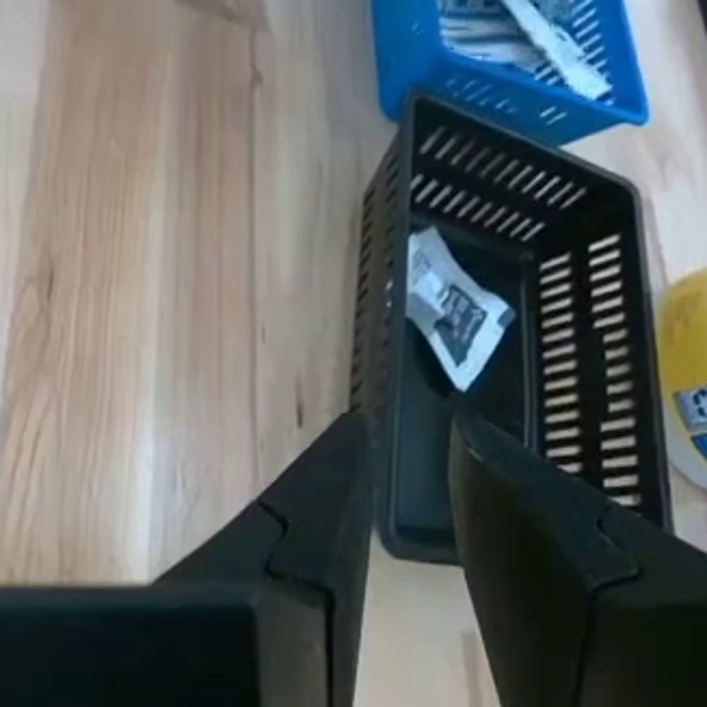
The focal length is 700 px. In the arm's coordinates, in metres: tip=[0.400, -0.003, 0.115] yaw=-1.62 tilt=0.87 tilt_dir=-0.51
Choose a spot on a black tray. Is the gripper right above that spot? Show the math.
Black tray: at (504, 351)
Where the gripper would land: (186, 522)
Error right in the image ≈ 0.127 m
Error up in the image ≈ 0.076 m
Image right, in the arm's axes = (cos(yaw), sin(yaw)) = (cos(-1.62), sin(-1.62)) = (-0.049, -0.999)
Image up, in the arm's axes = (-sin(yaw), cos(yaw)) = (0.999, -0.049)
Move = error right × image right + error up × image up = 0.127 × (-0.049, -0.999) + 0.076 × (0.999, -0.049) = (0.070, -0.131) m
Target = tip + move = (0.400, -0.003) + (0.070, -0.131) = (0.470, -0.134) m
Length of the move = √(0.070² + (-0.131)²) = 0.149 m
Lined up (within 0.02 m)? 0.149 ≥ 0.02, so no
